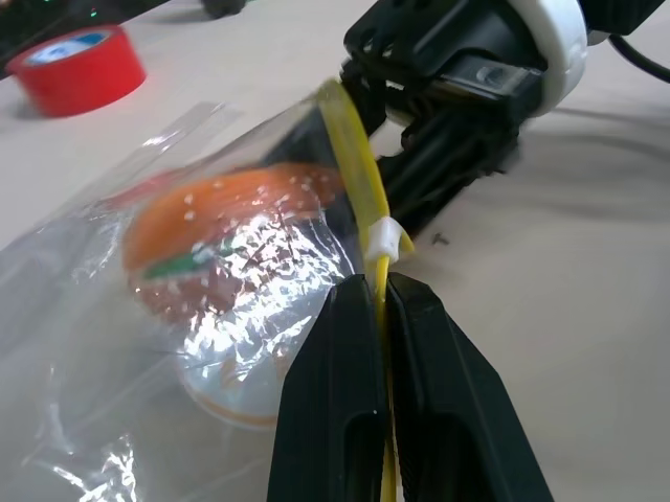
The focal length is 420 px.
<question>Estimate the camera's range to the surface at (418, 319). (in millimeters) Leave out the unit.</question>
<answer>72</answer>
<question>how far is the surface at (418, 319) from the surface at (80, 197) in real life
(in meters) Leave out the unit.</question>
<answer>0.249</answer>
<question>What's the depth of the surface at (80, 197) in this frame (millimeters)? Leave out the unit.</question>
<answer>248</answer>
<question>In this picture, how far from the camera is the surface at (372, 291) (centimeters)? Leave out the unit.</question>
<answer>8.9</answer>
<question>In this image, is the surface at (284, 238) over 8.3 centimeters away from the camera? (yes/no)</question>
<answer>yes</answer>
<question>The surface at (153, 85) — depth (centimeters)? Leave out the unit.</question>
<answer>38.3</answer>
